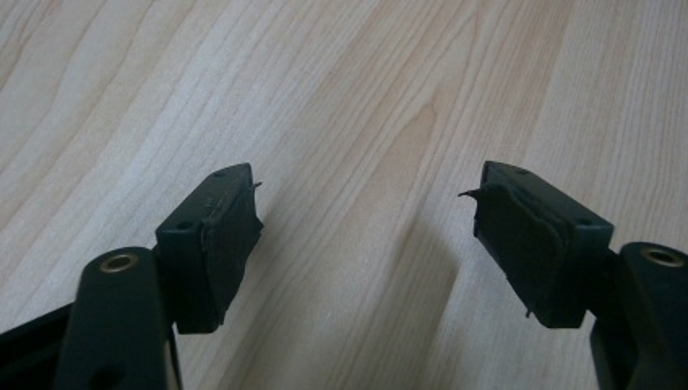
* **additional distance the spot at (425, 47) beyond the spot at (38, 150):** 33 millimetres
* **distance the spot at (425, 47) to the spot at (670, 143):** 105 millimetres
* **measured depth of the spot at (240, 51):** 131 millimetres
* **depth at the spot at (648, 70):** 152 millimetres
